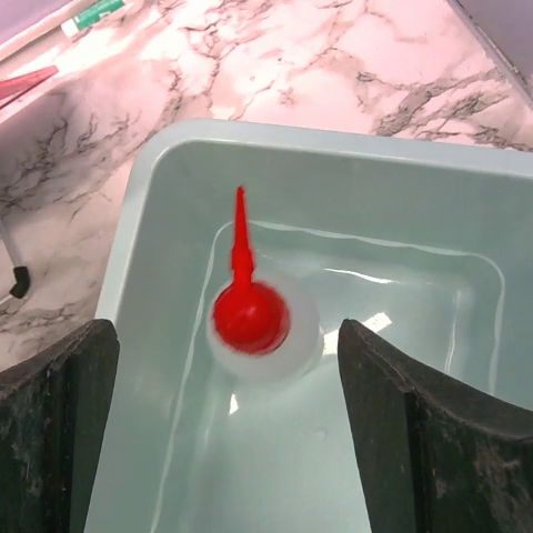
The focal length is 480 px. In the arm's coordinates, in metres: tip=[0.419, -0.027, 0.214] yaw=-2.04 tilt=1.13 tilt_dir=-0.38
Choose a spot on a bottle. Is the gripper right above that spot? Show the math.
Bottle: pixel (264, 330)
Going straight down, the gripper lands at: (256, 346)
Gap right in the picture ≈ 0.004 m
Gap up in the picture ≈ 0.006 m
Picture right, in the arm's axes = (cos(yaw), sin(yaw)) = (cos(-2.04), sin(-2.04)) = (-0.452, -0.892)
Picture up, in the arm's axes = (-sin(yaw), cos(yaw)) = (0.892, -0.452)
Move = gap right × picture right + gap up × picture up = 0.004 × (-0.452, -0.892) + 0.006 × (0.892, -0.452) = (0.004, -0.006) m
Goal = tip + move = (0.419, -0.027) + (0.004, -0.006) = (0.423, -0.033) m
Length of the move = √(0.004² + (-0.006)²) = 0.007 m
Lined up (within 0.02 m)? 0.007 < 0.02, so yes
